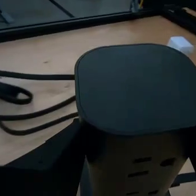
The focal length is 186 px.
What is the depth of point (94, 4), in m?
2.862
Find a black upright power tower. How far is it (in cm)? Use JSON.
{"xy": [144, 88], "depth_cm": 8.1}
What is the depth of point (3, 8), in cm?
231.3
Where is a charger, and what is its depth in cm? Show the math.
Location: (179, 44)
Endpoints: (170, 38), (193, 50)
Size in the image = √((193 - 170)² + (50 - 38)²) = 26 px
True size ≈ 5.8 cm
Depth = focal length · true size / size in the image = 186 · 5.8 / 26 = 41.5 cm
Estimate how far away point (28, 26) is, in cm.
37.7
